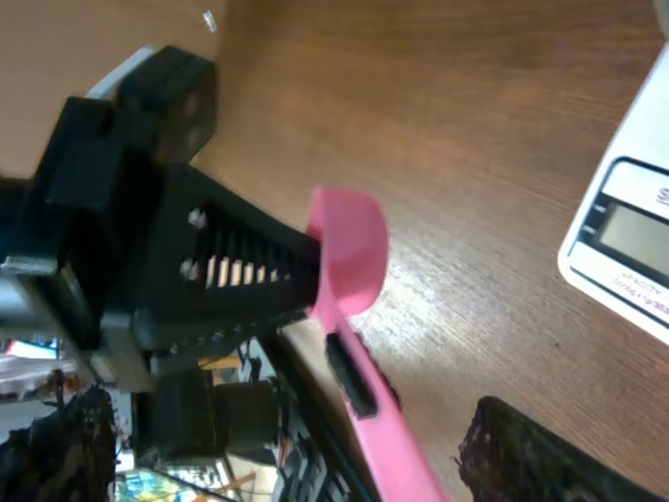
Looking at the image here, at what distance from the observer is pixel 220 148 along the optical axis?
75.4 centimetres

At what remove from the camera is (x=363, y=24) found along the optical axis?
1.371ft

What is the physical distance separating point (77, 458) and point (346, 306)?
8.7cm

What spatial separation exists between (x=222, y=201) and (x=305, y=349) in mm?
328

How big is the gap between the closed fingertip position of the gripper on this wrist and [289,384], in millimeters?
364

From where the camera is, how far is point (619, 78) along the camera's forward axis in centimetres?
22.8

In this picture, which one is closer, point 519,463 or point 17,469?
point 17,469

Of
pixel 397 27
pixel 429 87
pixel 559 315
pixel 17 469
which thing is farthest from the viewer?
pixel 397 27

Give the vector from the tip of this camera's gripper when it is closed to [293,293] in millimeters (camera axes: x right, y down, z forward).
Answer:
(-6, -20, 64)

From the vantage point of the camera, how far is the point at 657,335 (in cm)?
19.6

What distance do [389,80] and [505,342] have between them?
0.749ft

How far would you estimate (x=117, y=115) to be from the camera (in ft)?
0.450

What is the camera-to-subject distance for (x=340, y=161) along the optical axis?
1.427 ft

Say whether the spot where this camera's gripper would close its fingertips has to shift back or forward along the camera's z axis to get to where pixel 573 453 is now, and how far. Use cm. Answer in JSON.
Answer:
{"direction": "back", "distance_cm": 2.3}

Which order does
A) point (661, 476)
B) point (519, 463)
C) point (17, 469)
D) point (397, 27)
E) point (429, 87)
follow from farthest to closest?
point (397, 27)
point (429, 87)
point (661, 476)
point (519, 463)
point (17, 469)

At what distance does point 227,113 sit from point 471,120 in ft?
1.707

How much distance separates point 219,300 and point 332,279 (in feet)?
0.123

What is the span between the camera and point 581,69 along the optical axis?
0.802 feet

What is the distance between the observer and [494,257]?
0.282 metres

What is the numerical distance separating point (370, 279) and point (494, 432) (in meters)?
0.065

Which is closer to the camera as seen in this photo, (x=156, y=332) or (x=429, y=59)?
(x=156, y=332)

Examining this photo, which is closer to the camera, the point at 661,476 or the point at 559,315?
the point at 661,476

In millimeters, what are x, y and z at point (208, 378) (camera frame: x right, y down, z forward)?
(-115, 116, 403)

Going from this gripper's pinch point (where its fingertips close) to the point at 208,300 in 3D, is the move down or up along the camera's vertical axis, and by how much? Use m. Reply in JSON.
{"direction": "up", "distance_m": 0.019}

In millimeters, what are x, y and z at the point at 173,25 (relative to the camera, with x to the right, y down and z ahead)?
(-276, -386, 749)

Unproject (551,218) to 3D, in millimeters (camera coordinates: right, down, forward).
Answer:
(116, -18, 253)

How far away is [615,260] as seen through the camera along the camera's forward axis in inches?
8.21
